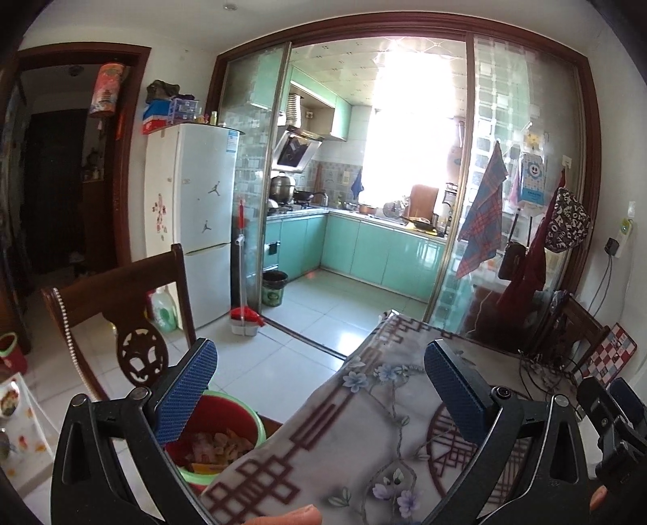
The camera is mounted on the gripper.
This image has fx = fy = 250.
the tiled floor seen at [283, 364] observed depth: 1.50 m
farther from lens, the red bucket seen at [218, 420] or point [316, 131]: point [316, 131]
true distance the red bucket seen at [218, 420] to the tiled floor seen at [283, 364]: 1.03 m
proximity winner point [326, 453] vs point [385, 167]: point [326, 453]
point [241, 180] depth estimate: 1.75 m
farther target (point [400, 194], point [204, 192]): point [400, 194]
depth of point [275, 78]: 1.40 m
